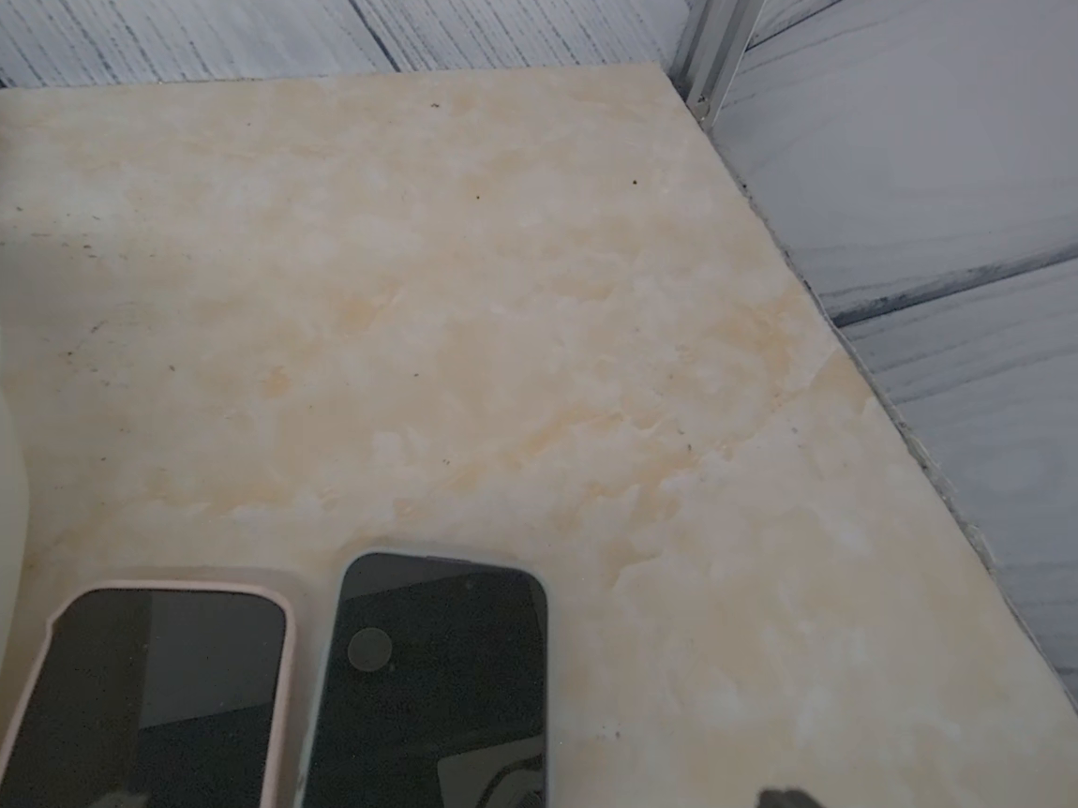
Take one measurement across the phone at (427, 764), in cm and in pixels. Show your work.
Actual span ≈ 6.9 cm
Edge pixels: (307, 760), (544, 769)
Apparent span = √((544 - 307)² + (769 - 760)²) = 237 px
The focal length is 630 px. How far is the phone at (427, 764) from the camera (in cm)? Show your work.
Depth = focal length × actual span / apparent span = 630 × 6.9 / 237 = 18.3 cm
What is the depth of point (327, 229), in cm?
30.6
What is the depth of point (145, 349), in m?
0.26
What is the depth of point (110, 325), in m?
0.26
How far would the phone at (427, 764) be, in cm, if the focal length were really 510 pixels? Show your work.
Depth = focal length × actual span / apparent span = 510 × 6.9 / 237 = 14.8 cm
